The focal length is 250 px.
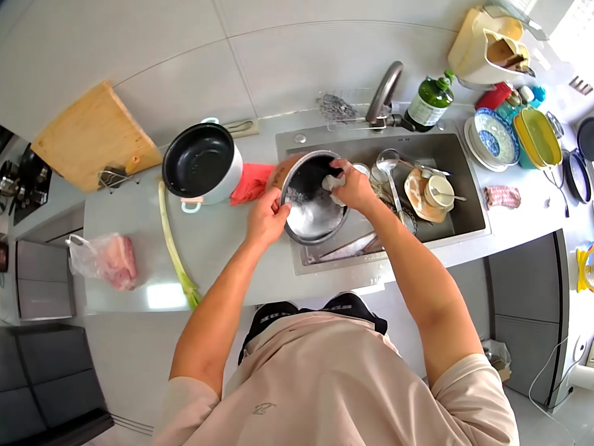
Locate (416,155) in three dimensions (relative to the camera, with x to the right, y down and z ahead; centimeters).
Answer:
(49.4, -28.6, 91.3)

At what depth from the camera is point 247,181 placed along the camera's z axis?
69.7 cm

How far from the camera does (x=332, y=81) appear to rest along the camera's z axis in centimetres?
69.3

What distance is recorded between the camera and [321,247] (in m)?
0.874

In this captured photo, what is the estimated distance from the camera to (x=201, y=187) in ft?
2.240

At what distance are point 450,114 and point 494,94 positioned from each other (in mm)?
224

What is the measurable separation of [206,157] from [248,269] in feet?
1.458

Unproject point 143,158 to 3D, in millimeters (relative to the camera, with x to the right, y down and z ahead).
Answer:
(-494, -209, 659)

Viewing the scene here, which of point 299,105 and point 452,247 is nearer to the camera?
point 452,247

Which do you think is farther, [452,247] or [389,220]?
[452,247]

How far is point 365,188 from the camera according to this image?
0.488 m

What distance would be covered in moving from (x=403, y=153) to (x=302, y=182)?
0.524 metres

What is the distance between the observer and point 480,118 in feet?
2.206

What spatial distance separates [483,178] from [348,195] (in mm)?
695

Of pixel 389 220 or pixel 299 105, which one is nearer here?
pixel 389 220

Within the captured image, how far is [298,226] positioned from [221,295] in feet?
1.069

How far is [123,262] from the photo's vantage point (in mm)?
649

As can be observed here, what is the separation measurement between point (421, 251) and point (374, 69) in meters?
0.631

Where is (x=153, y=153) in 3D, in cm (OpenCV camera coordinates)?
(-45.1, -21.9, 65.6)

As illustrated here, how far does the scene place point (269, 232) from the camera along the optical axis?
46.4 centimetres

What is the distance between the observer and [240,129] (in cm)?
73.6
